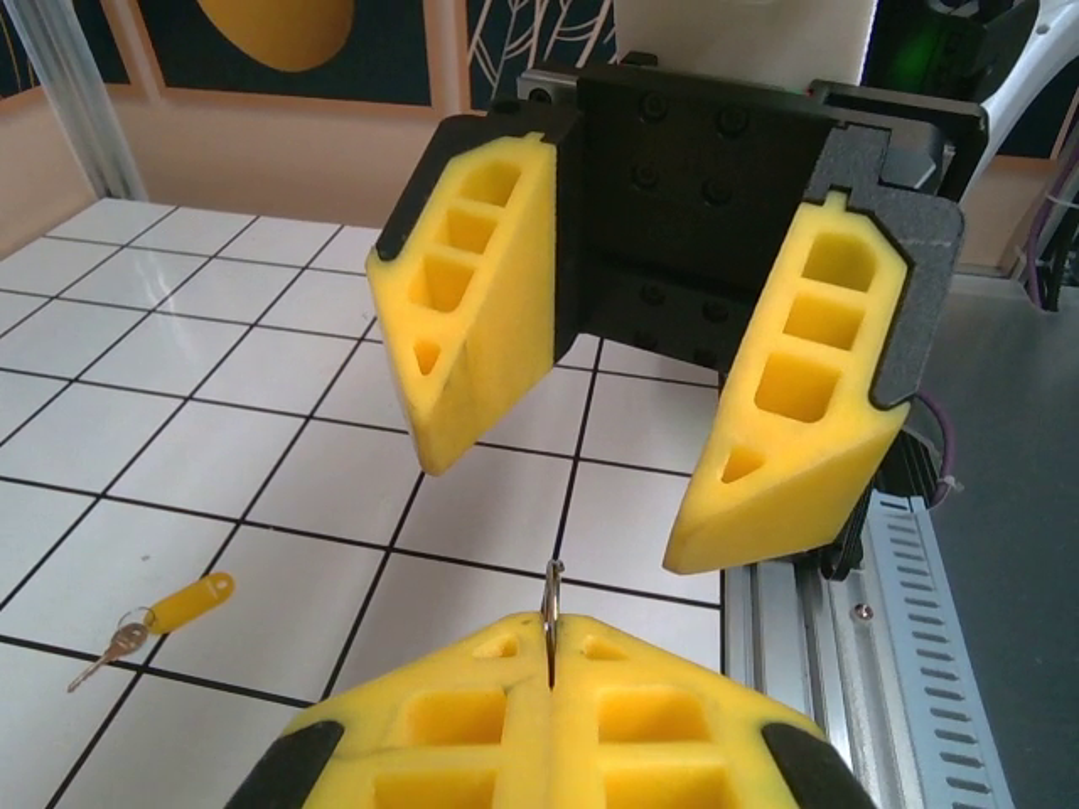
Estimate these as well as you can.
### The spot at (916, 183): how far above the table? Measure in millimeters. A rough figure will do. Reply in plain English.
Measured up from the table, the spot at (916, 183) is at 290 millimeters.

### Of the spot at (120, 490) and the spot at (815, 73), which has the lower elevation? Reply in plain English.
Of the spot at (120, 490) and the spot at (815, 73), the spot at (120, 490) is lower.

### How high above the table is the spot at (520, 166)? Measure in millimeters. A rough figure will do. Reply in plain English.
The spot at (520, 166) is 286 millimeters above the table.

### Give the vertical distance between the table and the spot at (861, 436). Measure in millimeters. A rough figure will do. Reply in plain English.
The spot at (861, 436) is 271 millimeters above the table.

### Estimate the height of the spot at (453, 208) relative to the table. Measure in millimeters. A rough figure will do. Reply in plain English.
Relative to the table, the height of the spot at (453, 208) is 281 millimeters.

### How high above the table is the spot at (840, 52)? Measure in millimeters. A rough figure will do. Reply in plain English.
The spot at (840, 52) is 303 millimeters above the table.

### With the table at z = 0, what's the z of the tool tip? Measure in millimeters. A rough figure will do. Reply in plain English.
The tool tip's height over the table is 248 millimeters.

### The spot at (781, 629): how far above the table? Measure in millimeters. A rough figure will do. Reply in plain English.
The spot at (781, 629) is 0 millimeters above the table.

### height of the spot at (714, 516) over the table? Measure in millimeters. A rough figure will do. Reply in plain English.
The spot at (714, 516) is 262 millimeters above the table.

